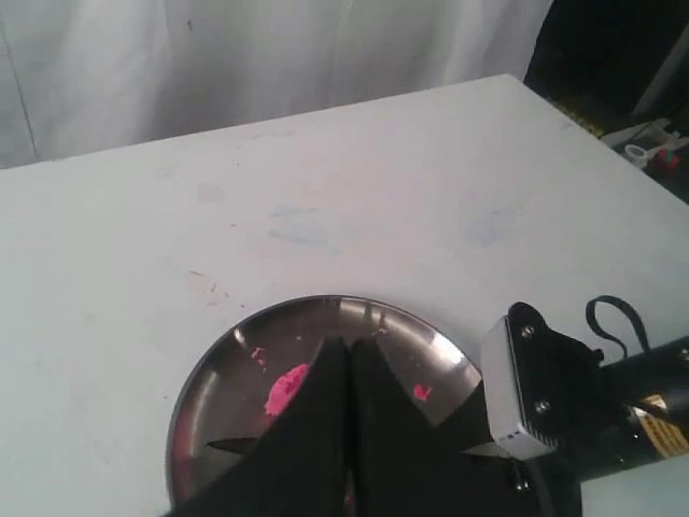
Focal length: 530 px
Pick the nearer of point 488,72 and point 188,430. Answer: Point 188,430.
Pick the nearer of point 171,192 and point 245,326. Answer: Point 245,326.
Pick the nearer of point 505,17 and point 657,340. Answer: Point 657,340.
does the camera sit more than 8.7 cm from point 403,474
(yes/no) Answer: no
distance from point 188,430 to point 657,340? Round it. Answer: Best guess: 47 cm.
